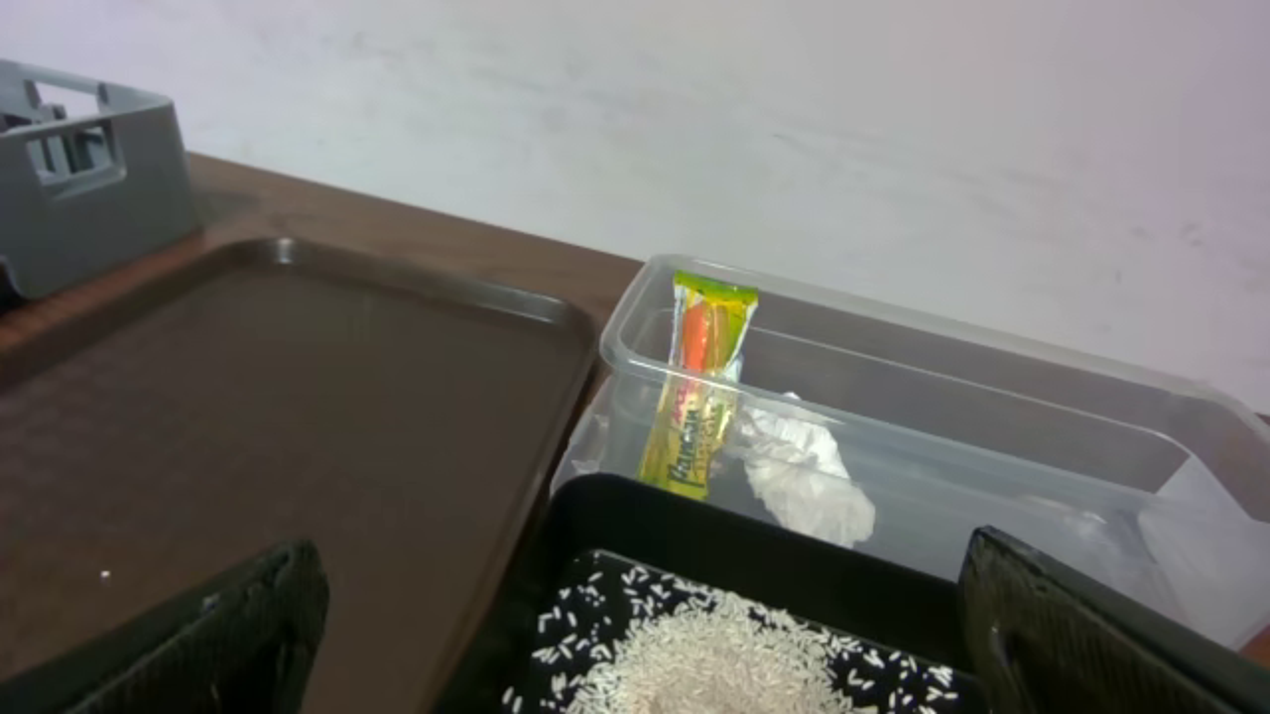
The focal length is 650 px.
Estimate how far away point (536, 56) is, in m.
0.553
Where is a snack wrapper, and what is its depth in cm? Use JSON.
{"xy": [717, 306], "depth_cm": 34.9}
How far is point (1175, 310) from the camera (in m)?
0.527
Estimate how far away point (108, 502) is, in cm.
28.7
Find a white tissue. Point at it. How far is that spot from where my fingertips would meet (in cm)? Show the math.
Where the fingertips would meet: pixel (627, 590), depth ≈ 9.5 cm
White tissue: pixel (808, 494), depth ≈ 32.8 cm
Ahead = object depth - fingertip depth = 32.8 - 9.5 = 23.3 cm
Right of the fingertips ≈ 9.2 cm
Down from the fingertips ≈ 3.7 cm
Total distance = √(ahead² + right² + down²) = √(23.3² + 9.2² + 3.7²) = 25.3 cm
